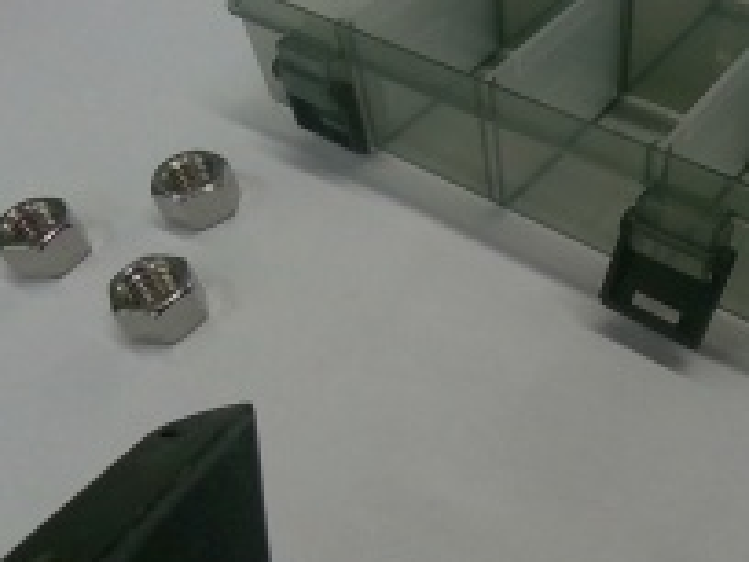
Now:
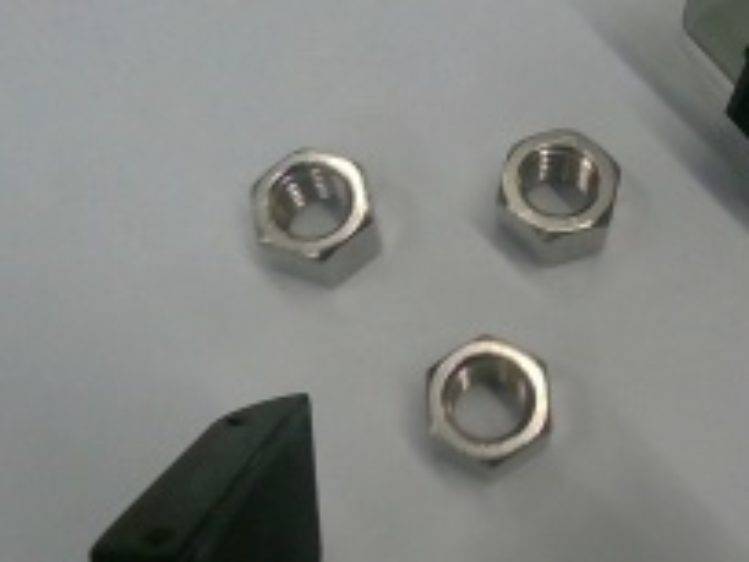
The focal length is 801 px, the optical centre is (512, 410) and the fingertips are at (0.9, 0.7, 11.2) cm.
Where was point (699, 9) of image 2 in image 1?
[266, 78]
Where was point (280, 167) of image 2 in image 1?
[11, 211]
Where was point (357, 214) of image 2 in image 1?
[64, 222]
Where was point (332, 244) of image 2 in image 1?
[47, 239]
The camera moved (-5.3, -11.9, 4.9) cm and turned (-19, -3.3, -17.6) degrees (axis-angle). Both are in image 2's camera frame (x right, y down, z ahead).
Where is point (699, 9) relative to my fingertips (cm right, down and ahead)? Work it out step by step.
Same point in image 1: (266, 78)
Lens distortion: small
With the camera's turn undone = (266, 78) rotated by (19, 3.3, 17.6) degrees = (445, -360)
Parallax in y = -360 - 9 = -369 px
Pixels from centre = -360 - 410 = -770 px
Depth = (focal length * move down - pixels from centre * move ahead) / parallax = (801 * (-11.9) - (-770) * 4.9) / (-369) = (-9531.9 - (-3773)) / (-369) = -5758.9 / (-369) = 15.6 cm
Right of the camera = (x - centre x) * depth / focal length = (699 - 512) * 15.6 / 801 = 3.6 cm
Down from the camera = (y - centre y) * depth / focal length = (9 - 410) * 15.6 / 801 = -7.8 cm
Offset = (right, down, depth) - fingertips = (3.6, -7.8, 15.6) - (0.9, 0.7, 11.2) = (2.7, -8.5, 4.4) cm
Between the fingers? no
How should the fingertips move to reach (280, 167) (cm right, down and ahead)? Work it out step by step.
Same point in image 1: (11, 211)
Lens distortion: small
With the camera's turn undone = (11, 211) rotated by (19, 3.3, 17.6) degrees = (125, -262)
Parallax in y = -262 - 167 = -429 px
Pixels from centre = -262 - 410 = -672 px
Depth = (focal length * move down - pixels from centre * move ahead) / parallax = (801 * (-11.9) - (-672) * 4.9) / (-429) = (-9531.9 - (-3292.8)) / (-429) = -6239.1 / (-429) = 14.5 cm
Right of the camera = (x - centre x) * depth / focal length = (280 - 512) * 14.5 / 801 = -4.2 cm
Down from the camera = (y - centre y) * depth / focal length = (167 - 410) * 14.5 / 801 = -4.4 cm
Offset = (right, down, depth) - fingertips = (-4.2, -4.4, 14.5) - (0.9, 0.7, 11.2) = (-5.1, -5.1, 3.3) cm
Between the fingers? no
